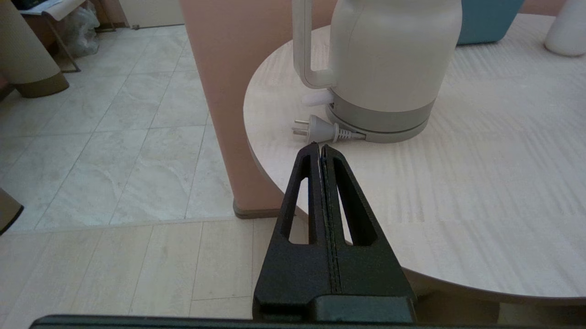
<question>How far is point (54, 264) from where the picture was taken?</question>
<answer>106.0 centimetres</answer>
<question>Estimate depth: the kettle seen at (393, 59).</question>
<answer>30.4 centimetres</answer>
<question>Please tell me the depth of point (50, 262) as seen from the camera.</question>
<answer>106.4 centimetres</answer>
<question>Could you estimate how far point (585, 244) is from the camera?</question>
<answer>28.1 centimetres</answer>
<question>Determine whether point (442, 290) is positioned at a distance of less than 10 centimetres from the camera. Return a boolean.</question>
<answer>False</answer>
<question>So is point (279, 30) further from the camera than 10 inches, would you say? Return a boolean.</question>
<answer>True</answer>
